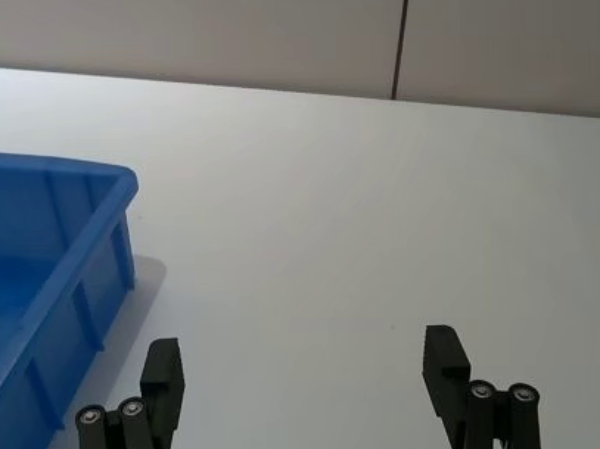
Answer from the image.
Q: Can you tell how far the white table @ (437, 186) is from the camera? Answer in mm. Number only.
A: 433
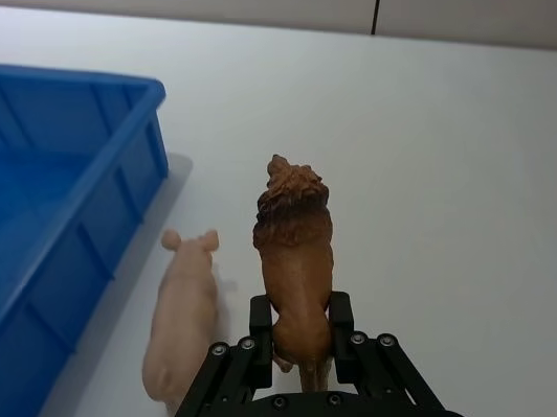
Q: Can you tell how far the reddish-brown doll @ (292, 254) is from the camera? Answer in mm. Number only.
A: 163
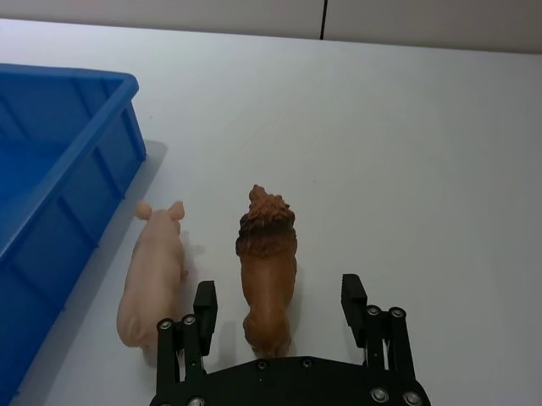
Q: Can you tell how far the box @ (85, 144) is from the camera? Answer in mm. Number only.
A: 206
